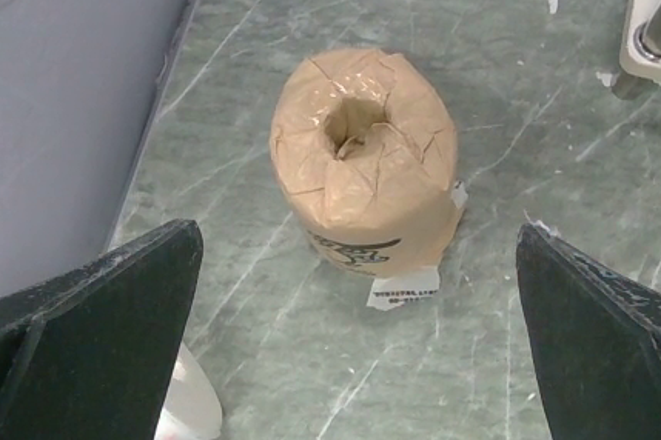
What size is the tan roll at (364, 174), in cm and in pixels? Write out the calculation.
Real size: about 13.6 cm
Edges: (359, 50), (369, 274)
Apparent size = sqrt((369 - 359)^2 + (274 - 50)^2) = 224 px
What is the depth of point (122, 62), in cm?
43.2
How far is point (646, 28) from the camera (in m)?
0.372
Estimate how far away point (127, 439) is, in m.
0.113
